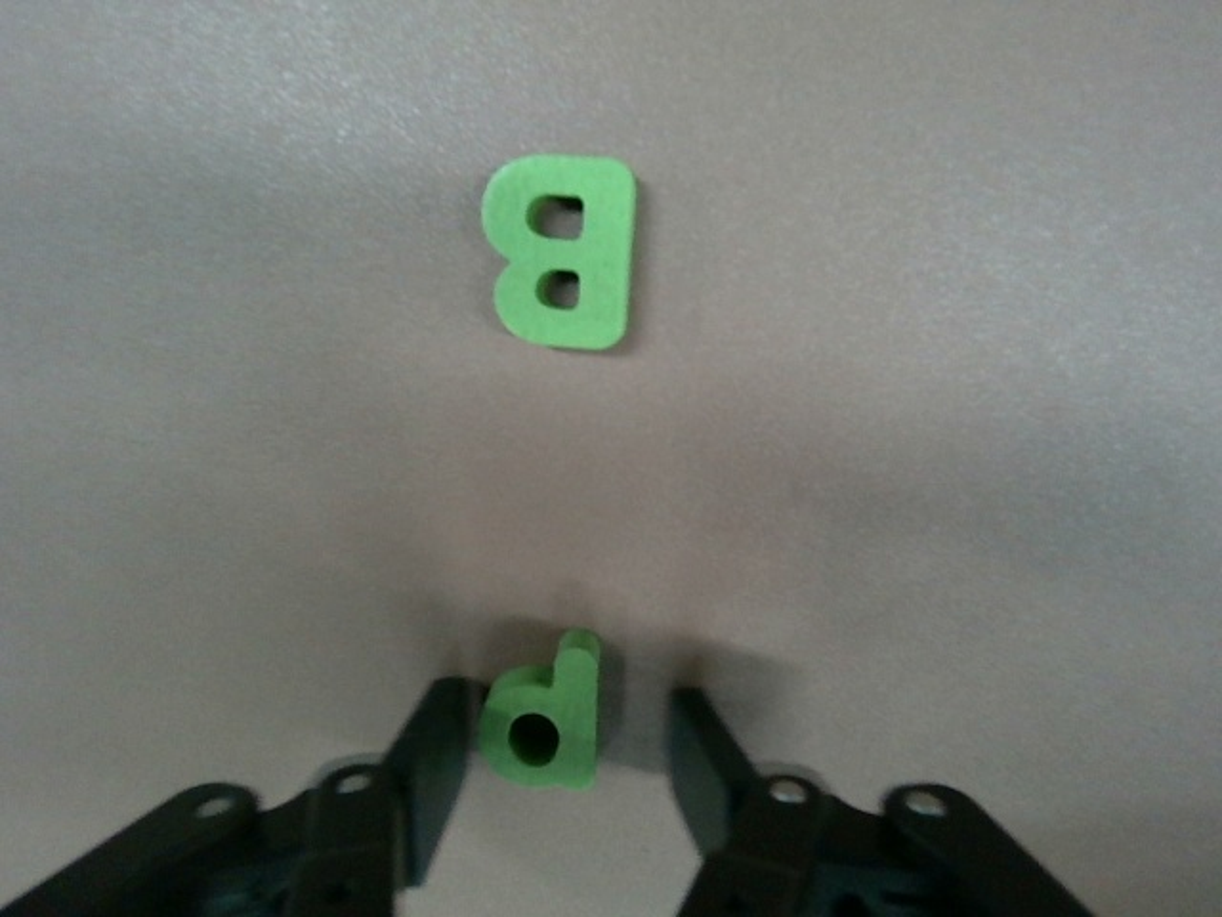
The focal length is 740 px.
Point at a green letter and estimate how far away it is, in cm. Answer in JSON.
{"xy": [545, 262], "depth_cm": 12.4}
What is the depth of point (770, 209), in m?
0.126
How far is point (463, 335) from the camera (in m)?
0.136
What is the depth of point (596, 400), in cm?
13.7
